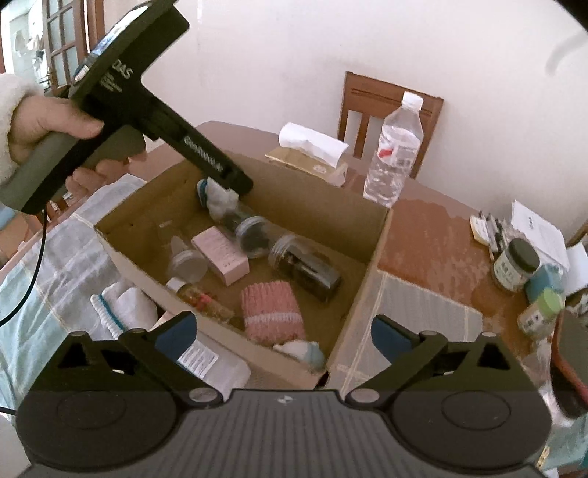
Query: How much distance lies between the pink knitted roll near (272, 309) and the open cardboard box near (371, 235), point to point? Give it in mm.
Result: 160
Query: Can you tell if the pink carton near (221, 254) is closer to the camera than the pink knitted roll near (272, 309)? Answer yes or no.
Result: No
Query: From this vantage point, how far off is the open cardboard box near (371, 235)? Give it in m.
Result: 0.345
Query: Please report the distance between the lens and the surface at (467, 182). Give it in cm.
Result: 95.0
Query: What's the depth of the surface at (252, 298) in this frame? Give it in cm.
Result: 30.4
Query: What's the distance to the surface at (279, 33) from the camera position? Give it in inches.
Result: 34.9
